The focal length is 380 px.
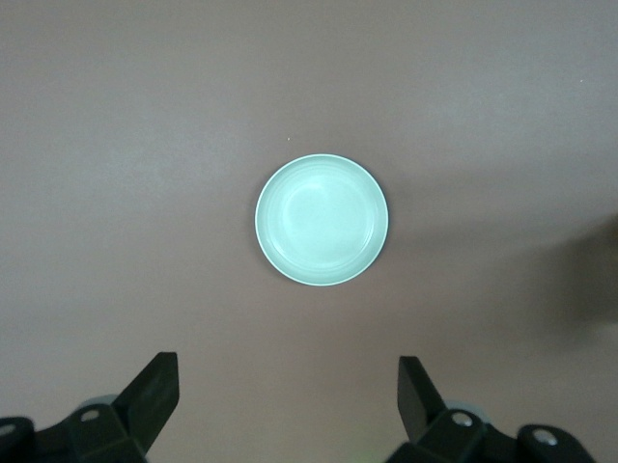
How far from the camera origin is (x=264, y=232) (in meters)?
0.544

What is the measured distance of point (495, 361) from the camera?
0.576 meters

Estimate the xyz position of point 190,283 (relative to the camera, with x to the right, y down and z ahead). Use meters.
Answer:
(-0.184, 0.071, 0.569)

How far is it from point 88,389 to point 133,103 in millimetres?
462

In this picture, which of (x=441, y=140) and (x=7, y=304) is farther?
(x=7, y=304)

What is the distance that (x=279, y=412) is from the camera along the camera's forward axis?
597 mm

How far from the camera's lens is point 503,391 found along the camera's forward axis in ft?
1.915

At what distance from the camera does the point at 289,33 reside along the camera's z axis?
51.0 centimetres

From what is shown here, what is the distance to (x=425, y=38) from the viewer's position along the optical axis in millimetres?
506

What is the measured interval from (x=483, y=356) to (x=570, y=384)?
143 millimetres

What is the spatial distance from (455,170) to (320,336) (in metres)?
0.317

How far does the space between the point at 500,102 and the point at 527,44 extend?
8.1 centimetres

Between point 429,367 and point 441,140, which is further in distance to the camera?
point 429,367

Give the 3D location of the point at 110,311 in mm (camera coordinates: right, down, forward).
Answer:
(-313, 116, 579)

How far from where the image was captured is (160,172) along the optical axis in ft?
1.783

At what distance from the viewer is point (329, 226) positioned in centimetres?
55.0

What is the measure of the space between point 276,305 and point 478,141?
0.377 meters

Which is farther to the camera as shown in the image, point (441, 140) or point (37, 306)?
point (37, 306)

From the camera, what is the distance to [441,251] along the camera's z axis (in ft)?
1.809

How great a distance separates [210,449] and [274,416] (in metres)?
0.122

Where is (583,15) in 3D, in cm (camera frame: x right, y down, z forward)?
(36.0, -29.3, 49.6)
